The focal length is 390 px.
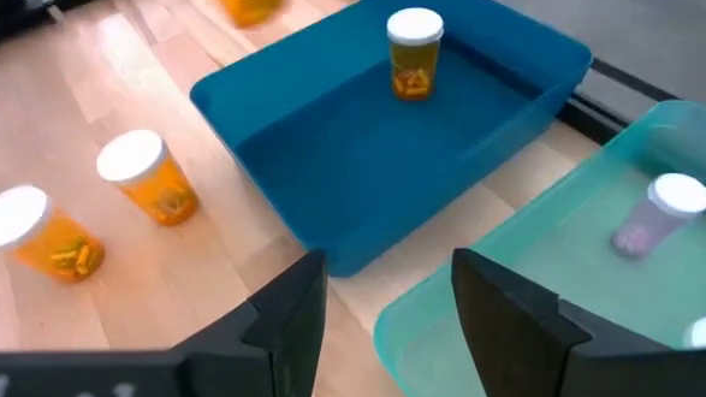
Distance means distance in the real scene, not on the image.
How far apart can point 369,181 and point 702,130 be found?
0.225 m

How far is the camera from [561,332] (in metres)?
0.062

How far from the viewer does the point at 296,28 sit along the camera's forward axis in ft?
1.501

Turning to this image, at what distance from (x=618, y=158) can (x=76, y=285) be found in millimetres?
399

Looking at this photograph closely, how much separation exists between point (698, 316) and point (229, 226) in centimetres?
31.9

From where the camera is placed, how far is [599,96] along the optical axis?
318 millimetres

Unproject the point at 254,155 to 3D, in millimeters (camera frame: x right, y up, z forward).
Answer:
(-86, 37, 344)

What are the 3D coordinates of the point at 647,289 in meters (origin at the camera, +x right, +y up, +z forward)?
(0.189, -0.058, 0.246)

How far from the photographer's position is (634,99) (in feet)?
1.032

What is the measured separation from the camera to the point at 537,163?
311 mm

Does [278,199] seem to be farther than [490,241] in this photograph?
Yes

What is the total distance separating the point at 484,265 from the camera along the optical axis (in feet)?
0.304

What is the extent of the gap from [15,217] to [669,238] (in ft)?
1.395

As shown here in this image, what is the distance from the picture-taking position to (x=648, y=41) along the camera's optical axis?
0.500 metres

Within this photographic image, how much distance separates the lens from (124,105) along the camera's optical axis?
40.6 centimetres

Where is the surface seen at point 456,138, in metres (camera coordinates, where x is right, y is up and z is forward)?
(0.088, 0.050, 0.332)

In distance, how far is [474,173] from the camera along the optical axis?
0.280 meters

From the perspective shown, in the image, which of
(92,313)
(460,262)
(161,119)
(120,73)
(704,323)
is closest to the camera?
(460,262)

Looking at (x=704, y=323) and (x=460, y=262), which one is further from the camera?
(x=704, y=323)

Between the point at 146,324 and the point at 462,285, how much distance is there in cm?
24.7

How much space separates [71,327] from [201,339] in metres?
0.280

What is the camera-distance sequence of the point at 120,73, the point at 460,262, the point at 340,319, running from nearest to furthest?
1. the point at 460,262
2. the point at 340,319
3. the point at 120,73

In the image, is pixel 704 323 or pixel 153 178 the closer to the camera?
pixel 704 323
